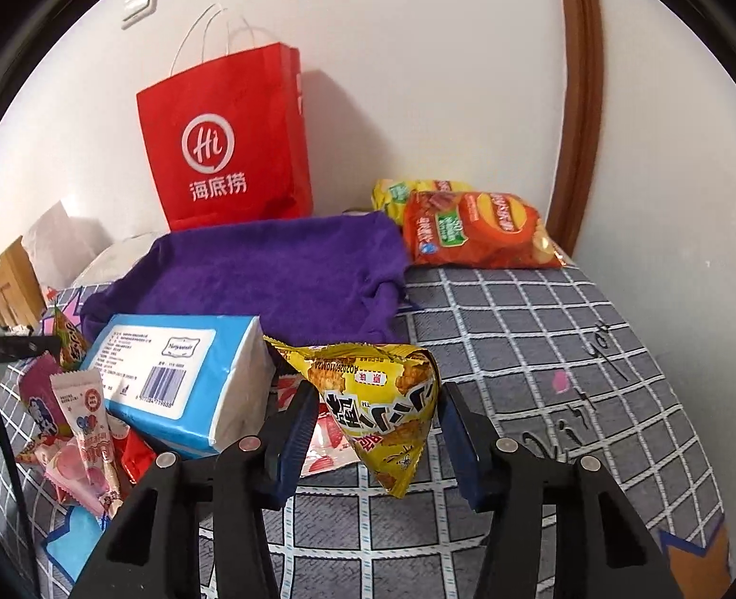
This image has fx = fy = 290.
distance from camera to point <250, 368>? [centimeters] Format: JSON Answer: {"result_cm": 16.3}
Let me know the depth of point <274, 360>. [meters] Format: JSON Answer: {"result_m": 0.204}
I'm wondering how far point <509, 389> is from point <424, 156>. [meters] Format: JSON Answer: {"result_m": 0.399}
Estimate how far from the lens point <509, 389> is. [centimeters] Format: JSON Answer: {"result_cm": 18.5}
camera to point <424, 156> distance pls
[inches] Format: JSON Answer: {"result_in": 17.5}
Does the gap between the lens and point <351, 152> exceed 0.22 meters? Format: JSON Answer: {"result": true}
